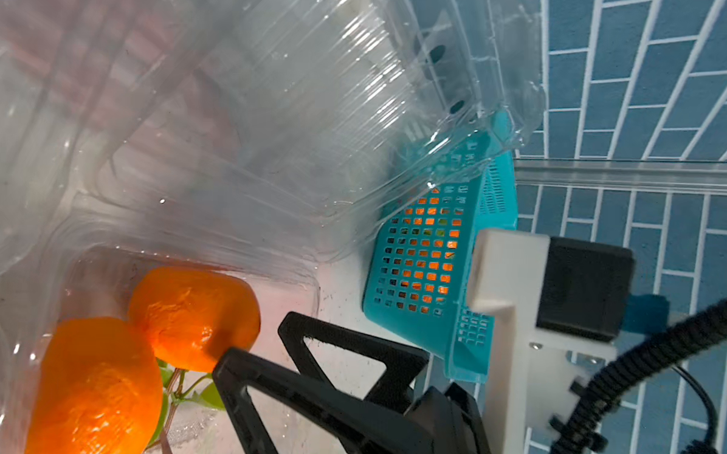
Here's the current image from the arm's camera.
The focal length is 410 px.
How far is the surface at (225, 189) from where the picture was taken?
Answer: 246 millimetres
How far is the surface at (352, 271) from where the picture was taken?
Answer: 437 millimetres
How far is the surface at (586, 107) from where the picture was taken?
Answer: 611 millimetres
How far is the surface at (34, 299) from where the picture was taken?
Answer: 145 millimetres
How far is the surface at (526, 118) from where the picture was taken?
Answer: 651 millimetres
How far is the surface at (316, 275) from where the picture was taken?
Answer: 367 millimetres
